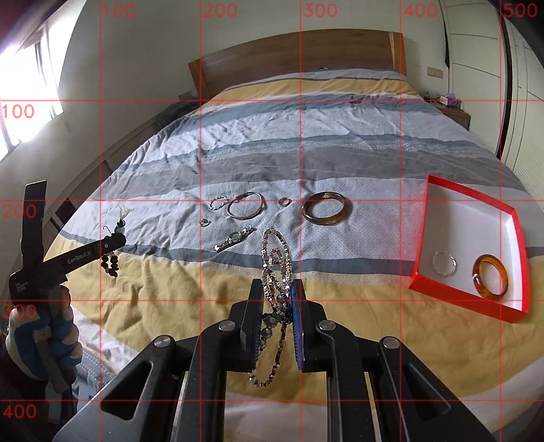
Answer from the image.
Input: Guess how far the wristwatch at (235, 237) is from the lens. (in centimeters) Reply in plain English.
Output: Somewhere near 33.7 centimeters.
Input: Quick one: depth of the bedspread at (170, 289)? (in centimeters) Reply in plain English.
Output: The bedspread at (170, 289) sits about 27.9 centimeters away.
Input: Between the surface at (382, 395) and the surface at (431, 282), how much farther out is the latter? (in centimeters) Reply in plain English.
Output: Approximately 13.6 centimeters.
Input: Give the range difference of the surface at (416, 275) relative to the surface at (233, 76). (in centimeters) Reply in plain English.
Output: Looks like -123.3 centimeters.
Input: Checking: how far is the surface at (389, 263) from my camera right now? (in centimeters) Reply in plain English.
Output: Looks like 24.4 centimeters.
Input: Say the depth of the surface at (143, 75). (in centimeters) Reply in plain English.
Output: Its depth is about 127.2 centimeters.
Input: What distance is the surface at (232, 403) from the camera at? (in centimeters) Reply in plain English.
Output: Roughly 16.5 centimeters.
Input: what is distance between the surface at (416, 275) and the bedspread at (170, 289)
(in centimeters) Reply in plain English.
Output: approx 33.0 centimeters
